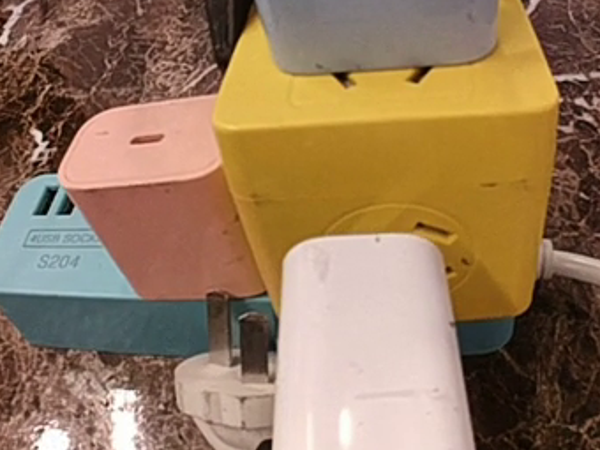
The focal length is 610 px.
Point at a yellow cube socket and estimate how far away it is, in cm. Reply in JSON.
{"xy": [392, 161], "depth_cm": 10.1}
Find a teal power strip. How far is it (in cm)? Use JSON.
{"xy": [48, 267], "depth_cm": 15.5}
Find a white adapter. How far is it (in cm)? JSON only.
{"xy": [371, 390], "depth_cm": 7.4}
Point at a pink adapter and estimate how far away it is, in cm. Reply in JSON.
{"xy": [154, 200], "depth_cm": 12.1}
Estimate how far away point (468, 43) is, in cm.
10.0
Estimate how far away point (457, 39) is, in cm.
9.9
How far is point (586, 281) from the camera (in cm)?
16.4
